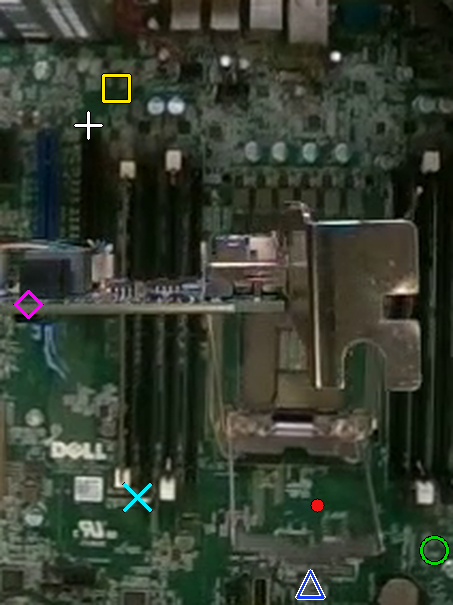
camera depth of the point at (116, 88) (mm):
386
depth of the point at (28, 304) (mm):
139
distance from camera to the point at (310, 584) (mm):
409
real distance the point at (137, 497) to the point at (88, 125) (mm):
174
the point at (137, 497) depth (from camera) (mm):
397
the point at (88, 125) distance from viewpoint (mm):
387
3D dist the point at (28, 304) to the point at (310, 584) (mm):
307
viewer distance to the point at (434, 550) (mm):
410
